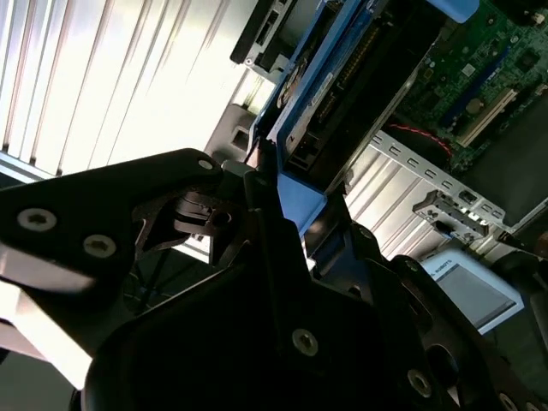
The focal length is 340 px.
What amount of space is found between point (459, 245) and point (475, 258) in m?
0.05

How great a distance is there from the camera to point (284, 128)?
0.16m

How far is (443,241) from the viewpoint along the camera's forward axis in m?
0.57

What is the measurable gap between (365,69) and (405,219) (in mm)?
469

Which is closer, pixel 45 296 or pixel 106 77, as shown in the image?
pixel 45 296

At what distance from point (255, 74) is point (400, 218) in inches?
12.54

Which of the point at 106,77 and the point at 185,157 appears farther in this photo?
the point at 106,77

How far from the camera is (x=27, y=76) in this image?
444mm

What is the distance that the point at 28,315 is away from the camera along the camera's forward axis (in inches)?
2.54

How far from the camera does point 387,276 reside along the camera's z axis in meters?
0.10

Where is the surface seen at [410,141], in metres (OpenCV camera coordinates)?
(0.127, -0.057, 0.310)

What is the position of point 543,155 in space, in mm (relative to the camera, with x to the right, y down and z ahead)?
(301, -54, 373)

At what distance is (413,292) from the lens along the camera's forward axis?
0.11 m

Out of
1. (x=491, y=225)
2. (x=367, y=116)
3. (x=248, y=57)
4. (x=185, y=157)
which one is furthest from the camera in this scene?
(x=491, y=225)

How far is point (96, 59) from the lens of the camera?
431 millimetres

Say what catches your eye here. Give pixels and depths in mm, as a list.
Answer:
- disk (321, 103): 131 mm

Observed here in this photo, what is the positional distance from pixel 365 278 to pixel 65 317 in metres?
0.07

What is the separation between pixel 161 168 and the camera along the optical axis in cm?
9.6
